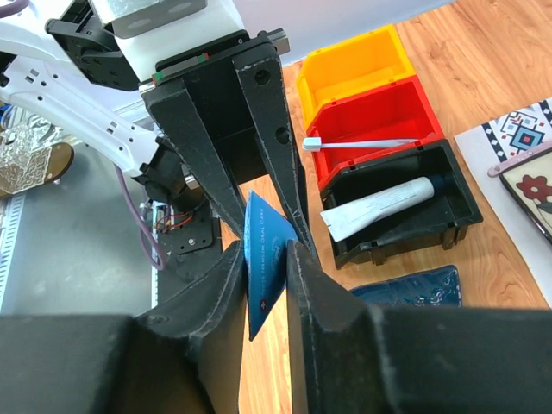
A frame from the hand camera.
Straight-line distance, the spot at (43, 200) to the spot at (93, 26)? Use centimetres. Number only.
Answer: 66.1
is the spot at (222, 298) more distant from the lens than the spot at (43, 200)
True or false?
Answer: false
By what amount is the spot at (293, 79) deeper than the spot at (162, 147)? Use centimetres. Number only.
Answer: 18.6
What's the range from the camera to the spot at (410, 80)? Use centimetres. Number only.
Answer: 53.4
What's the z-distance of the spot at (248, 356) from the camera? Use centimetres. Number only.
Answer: 51.2
